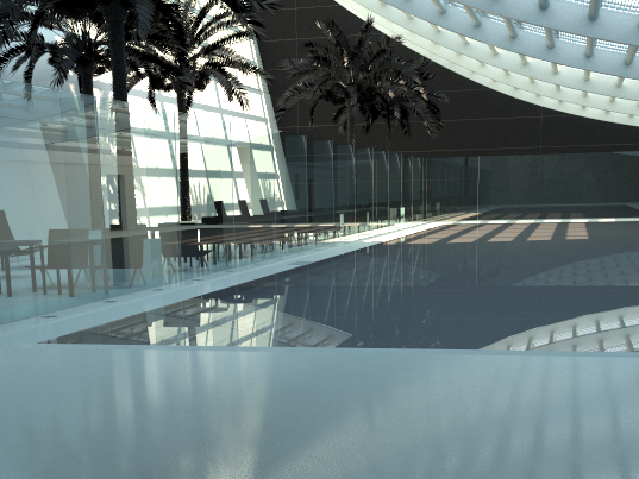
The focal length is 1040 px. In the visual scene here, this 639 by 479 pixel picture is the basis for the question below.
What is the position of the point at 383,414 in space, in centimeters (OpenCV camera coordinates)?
(40, 107, 637)

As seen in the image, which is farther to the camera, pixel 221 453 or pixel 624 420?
pixel 624 420

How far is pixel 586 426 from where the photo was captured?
5941 millimetres

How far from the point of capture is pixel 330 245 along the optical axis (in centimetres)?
2750

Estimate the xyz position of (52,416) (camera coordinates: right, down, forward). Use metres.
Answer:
(-1.70, 1.11, 6.48)

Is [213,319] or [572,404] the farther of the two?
[213,319]

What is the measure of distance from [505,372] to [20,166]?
6738mm

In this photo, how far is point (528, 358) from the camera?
8434 millimetres

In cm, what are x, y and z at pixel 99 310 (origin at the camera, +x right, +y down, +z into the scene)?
(-274, 88, 1293)

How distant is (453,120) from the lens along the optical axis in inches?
1839

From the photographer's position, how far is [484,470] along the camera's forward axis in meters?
5.01

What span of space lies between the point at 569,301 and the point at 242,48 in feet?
113

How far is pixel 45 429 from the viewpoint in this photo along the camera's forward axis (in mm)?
6100

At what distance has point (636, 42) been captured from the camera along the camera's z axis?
69.3 ft

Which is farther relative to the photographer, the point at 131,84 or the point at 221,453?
the point at 131,84

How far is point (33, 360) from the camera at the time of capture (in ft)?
29.0

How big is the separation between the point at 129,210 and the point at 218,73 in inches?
565

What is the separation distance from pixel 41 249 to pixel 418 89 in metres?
25.6

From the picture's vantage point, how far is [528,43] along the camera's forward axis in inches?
1083

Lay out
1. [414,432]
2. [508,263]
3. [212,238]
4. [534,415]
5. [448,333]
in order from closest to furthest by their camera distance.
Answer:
[414,432], [534,415], [448,333], [212,238], [508,263]

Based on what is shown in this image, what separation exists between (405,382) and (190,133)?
429 inches

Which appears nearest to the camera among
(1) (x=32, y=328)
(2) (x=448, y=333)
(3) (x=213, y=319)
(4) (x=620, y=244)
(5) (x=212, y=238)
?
(2) (x=448, y=333)

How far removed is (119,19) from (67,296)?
20.2 ft
